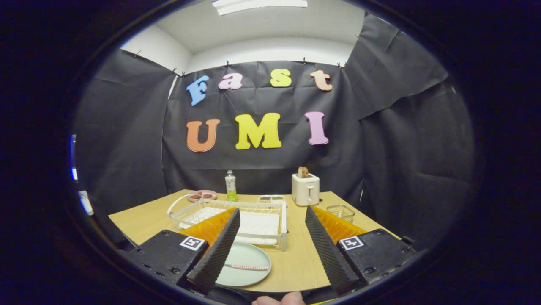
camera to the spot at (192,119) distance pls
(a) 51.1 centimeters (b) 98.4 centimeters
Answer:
(b)
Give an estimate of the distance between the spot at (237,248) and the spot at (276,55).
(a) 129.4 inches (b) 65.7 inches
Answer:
(b)
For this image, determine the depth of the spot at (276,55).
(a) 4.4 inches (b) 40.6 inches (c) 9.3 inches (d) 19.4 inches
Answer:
(b)
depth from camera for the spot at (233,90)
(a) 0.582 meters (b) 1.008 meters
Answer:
(b)
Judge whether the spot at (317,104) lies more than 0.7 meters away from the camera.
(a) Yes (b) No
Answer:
(a)
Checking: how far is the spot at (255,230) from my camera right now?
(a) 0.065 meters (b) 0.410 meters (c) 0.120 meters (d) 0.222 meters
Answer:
(b)
